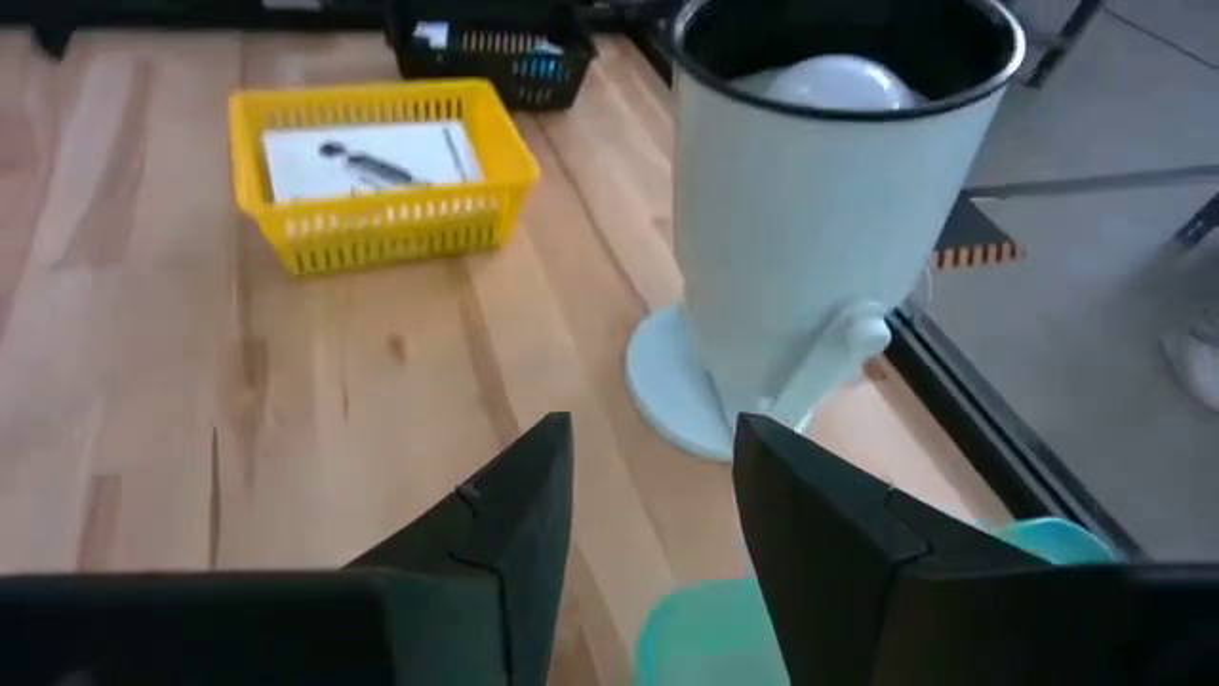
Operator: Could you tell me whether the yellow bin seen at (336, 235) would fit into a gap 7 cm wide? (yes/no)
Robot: no
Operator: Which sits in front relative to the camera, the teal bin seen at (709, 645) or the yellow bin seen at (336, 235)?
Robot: the teal bin
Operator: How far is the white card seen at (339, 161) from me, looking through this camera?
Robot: approximately 35.2 cm
